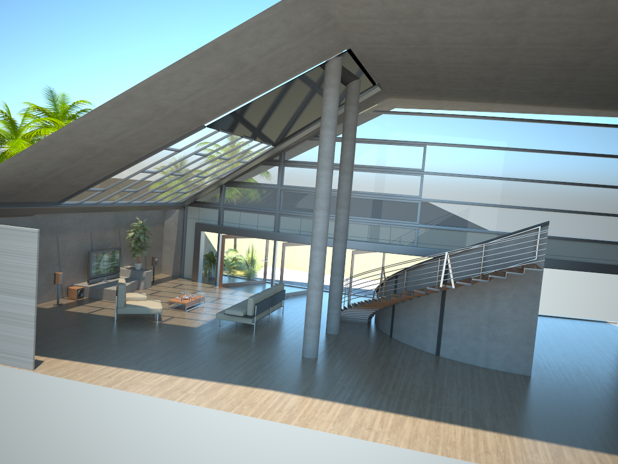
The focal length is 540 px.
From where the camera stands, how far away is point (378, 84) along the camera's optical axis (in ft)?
51.3

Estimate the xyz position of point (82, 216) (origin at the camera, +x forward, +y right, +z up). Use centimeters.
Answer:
(1689, -715, 49)

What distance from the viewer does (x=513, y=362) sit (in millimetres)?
12573

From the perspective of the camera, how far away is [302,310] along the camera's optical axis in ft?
56.9

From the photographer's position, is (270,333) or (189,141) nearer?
(189,141)

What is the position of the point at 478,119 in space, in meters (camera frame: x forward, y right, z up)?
(17.49, 5.55, 3.68)

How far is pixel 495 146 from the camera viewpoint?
17490 millimetres

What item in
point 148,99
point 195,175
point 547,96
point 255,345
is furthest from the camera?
point 195,175

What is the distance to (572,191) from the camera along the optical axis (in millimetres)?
17315

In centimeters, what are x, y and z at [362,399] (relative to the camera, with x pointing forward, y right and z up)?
(1031, 103, -322)

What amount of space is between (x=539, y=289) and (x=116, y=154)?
33.6 ft

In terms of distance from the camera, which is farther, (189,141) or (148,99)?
(189,141)

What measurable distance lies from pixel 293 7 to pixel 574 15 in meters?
4.63

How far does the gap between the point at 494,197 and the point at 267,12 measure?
1139 cm

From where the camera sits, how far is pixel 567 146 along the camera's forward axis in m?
17.3

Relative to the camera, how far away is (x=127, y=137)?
1165 cm

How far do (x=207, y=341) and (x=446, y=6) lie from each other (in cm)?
912

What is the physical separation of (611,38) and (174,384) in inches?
410

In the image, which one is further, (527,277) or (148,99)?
(527,277)

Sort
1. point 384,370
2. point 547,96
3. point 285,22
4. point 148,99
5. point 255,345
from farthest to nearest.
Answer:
point 547,96, point 255,345, point 384,370, point 148,99, point 285,22

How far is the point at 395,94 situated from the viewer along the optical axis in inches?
671

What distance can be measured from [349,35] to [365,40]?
0.42 m

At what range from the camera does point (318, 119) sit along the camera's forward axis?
1659cm
